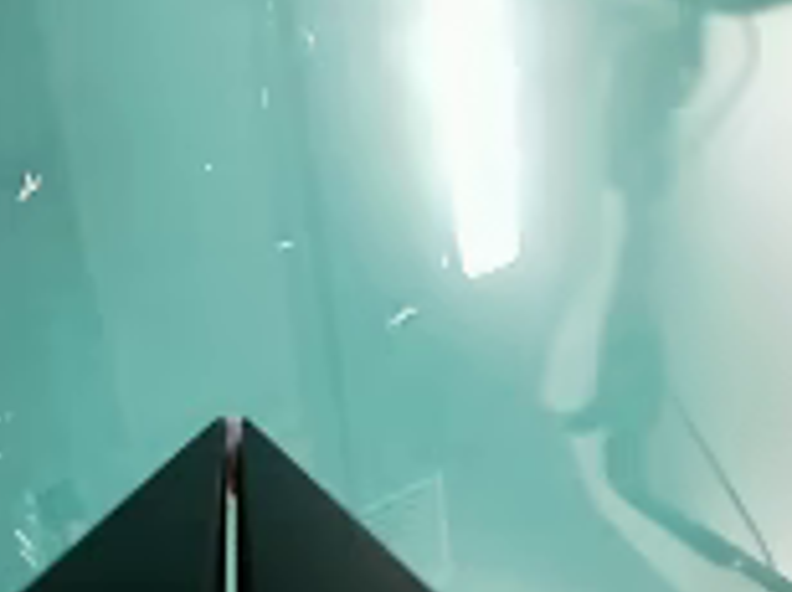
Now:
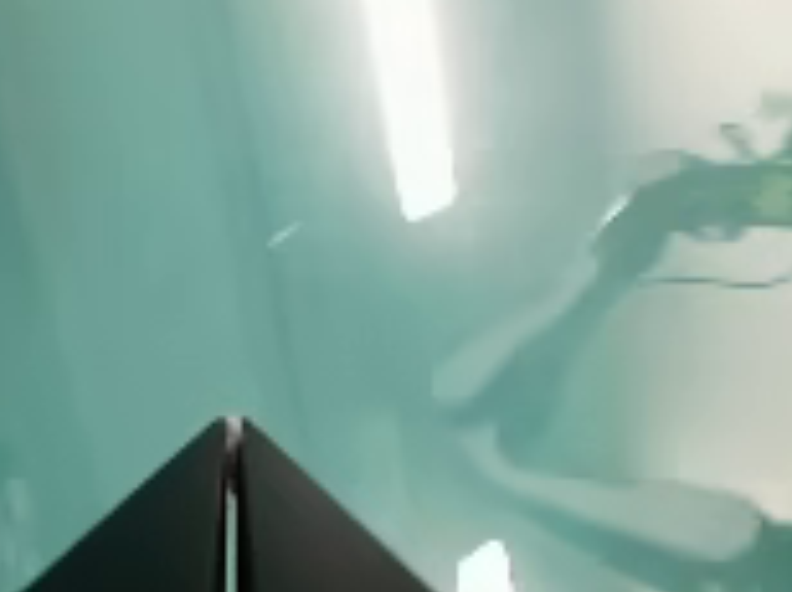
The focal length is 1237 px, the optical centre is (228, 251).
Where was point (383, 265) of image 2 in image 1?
[445, 322]
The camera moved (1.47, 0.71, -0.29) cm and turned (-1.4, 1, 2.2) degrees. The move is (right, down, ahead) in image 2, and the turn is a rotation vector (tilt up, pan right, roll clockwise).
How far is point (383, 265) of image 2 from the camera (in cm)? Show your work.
In image 1: (445, 322)
Lens distortion: small
Without the rotation = (445, 322) rotated by (1.4, -1, -2.2) degrees = (425, 284)
Disparity in x = 425 - 383 = 42 px
Pixels from centre = 425 - 228 = 197 px
Depth = (focal length · move right - pixels from centre · move ahead) / disparity = (1237 · 1.47 - 197 · (-0.29)) / 42 = (1818.39 - (-57.13)) / 42 = 1875.52 / 42 = 44.7 cm
